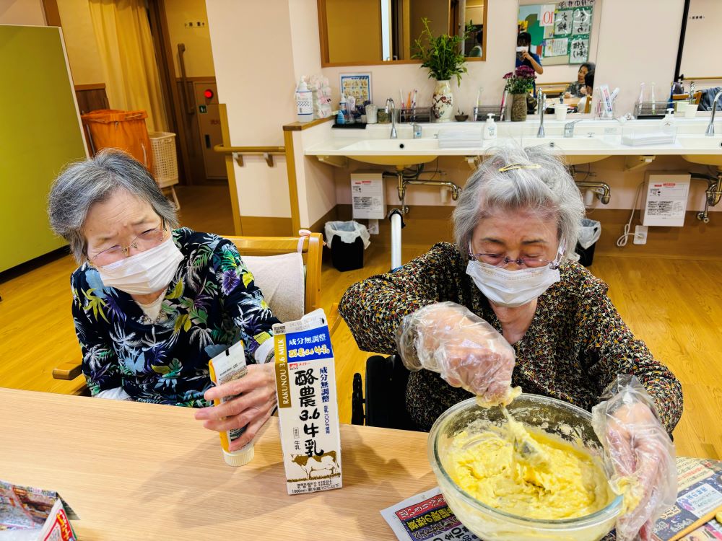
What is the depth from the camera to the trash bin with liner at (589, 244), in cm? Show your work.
Edges: (593, 219), (582, 265)
Real span parallel to the image plane ~ 33.9 cm
Apparent span = sqrt((593 - 582)**2 + (265 - 219)**2) = 47 px
Focal length ~ 510 px
Distance = focal length * real span / apparent span = 510 * 33.9 / 47 = 367.9 cm
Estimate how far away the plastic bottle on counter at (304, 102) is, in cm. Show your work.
Edges: (302, 77), (306, 122)
Real span parallel to the image plane ~ 32.4 cm
Apparent span = sqrt((306 - 302)**2 + (122 - 77)**2) = 45 px
Distance = focal length * real span / apparent span = 510 * 32.4 / 45 = 367.2 cm
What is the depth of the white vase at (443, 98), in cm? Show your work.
Edges: (442, 80), (442, 122)
Real span parallel to the image plane ~ 31.7 cm
Apparent span = 122 - 80 = 42 px
Distance = focal length * real span / apparent span = 510 * 31.7 / 42 = 384.9 cm
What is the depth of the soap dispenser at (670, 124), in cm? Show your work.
Edges: (670, 108), (671, 135)
Real span parallel to the image plane ~ 18.3 cm
Apparent span = sqrt((671 - 670)**2 + (135 - 108)**2) = 27 px
Distance = focal length * real span / apparent span = 510 * 18.3 / 27 = 345.7 cm
